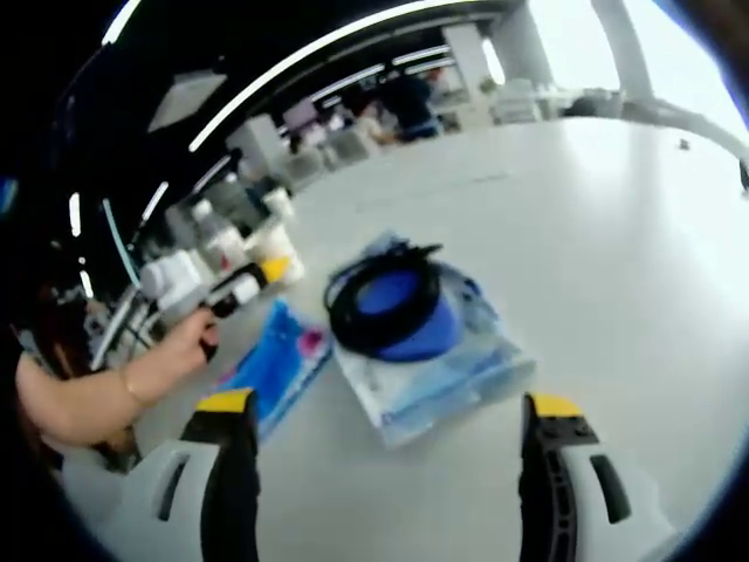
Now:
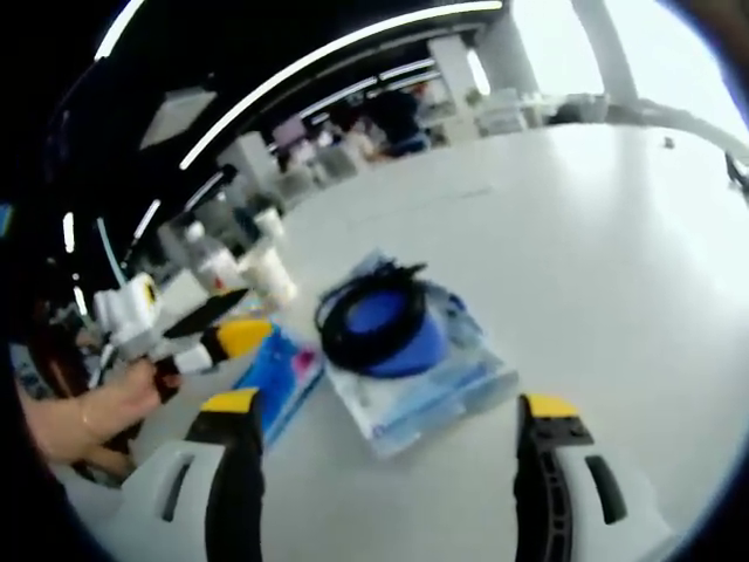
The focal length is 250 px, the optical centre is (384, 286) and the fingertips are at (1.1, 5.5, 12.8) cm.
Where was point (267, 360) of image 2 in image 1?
[272, 340]
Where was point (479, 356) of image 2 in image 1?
[494, 343]
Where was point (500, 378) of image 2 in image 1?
[516, 367]
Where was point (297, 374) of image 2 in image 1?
[303, 355]
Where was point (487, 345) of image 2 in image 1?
[503, 332]
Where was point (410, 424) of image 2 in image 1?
[421, 411]
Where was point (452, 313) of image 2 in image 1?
[467, 296]
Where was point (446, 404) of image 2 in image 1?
[460, 391]
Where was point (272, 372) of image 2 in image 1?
[276, 353]
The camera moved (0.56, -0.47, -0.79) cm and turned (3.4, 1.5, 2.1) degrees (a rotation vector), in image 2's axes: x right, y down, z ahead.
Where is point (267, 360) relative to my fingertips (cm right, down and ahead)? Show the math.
Same point in image 1: (272, 340)
Lens distortion: too large to triangulate
Depth by eye ≈ 21.7 cm
Right of the camera ≈ -11.4 cm
Down from the camera ≈ 7.2 cm
From the fingertips = (right, down, depth) − fingertips = (-11.4, 7.2, 21.7) − (1.1, 5.5, 12.8) = (-12.5, 1.7, 8.9) cm
Is that point where the fingertips would close? no
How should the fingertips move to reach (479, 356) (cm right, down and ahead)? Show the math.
Same point in image 1: (494, 343)
Lens distortion: too large to triangulate
Depth by eye ≈ 16.1 cm
Right of the camera ≈ 6.6 cm
Down from the camera ≈ 4.9 cm
From the fingertips = (right, down, depth) − fingertips = (6.6, 4.9, 16.1) − (1.1, 5.5, 12.8) = (5.5, -0.6, 3.3) cm
Is that point where the fingertips would close? no
